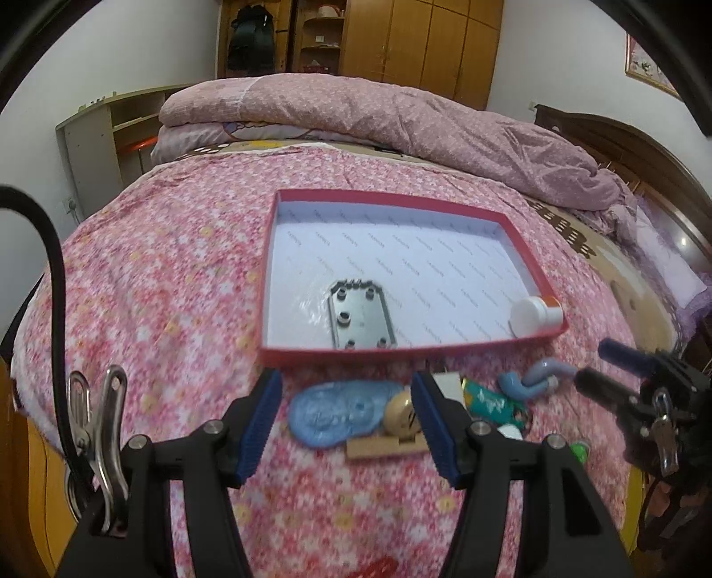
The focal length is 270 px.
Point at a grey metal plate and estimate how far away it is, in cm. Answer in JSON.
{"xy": [362, 317], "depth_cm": 20.9}
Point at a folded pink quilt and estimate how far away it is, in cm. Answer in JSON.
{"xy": [378, 116], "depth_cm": 60.2}
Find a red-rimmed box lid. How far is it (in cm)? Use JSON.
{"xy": [402, 202], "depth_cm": 28.5}
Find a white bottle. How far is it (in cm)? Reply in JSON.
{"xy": [534, 315], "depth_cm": 19.8}
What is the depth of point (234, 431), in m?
0.073
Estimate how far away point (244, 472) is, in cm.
6.4
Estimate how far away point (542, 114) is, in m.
1.360
